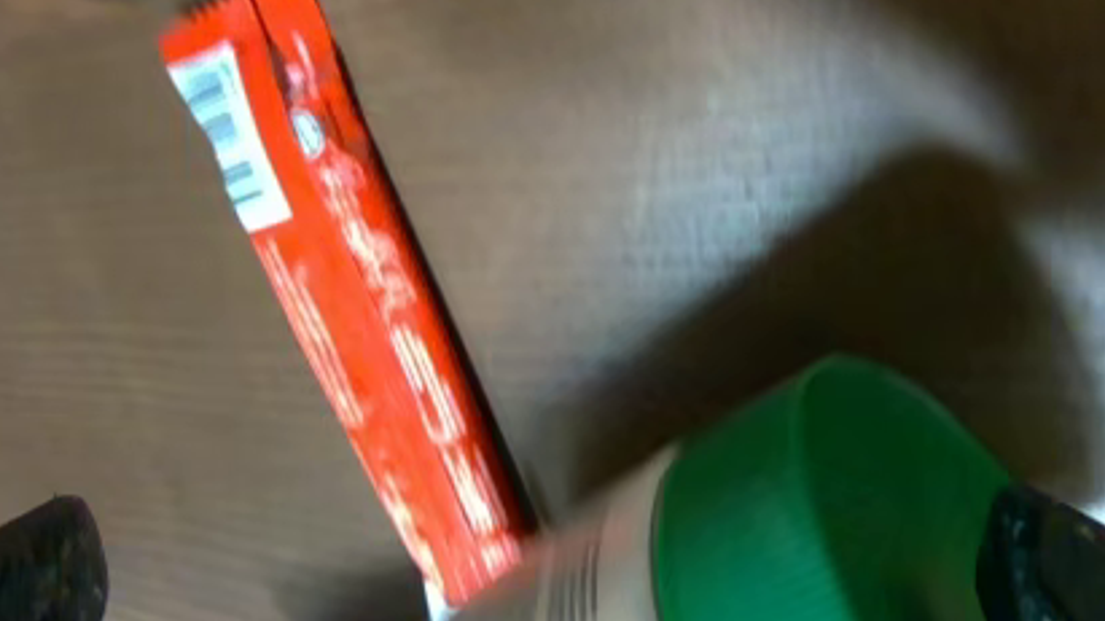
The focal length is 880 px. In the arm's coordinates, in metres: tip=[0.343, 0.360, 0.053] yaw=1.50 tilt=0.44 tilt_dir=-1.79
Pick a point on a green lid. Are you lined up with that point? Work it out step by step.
Green lid: pixel (832, 493)
Spot straight below the gripper: (686, 339)
Gap right in the image ≈ 0.029 m
Gap up in the image ≈ 0.005 m, after correcting for the viewing angle (in raw pixels, the point is below the landing spot)
Image right, in the arm's axes = (cos(yaw), sin(yaw)) = (cos(1.50), sin(1.50)) = (0.071, 0.997)
Image up, in the arm's axes = (-sin(yaw), cos(yaw)) = (-0.997, 0.071)
Move = gap right × image right + gap up × image up = 0.029 × (0.071, 0.997) + 0.005 × (-0.997, 0.071) = (-0.003, 0.029) m
New position = tip + move = (0.343, 0.360) + (-0.003, 0.029) = (0.340, 0.389) m
Distance to move = √((-0.003)² + 0.029²) = 0.029 m
Lined up (within 0.02 m)? 0.029 ≥ 0.02, so no
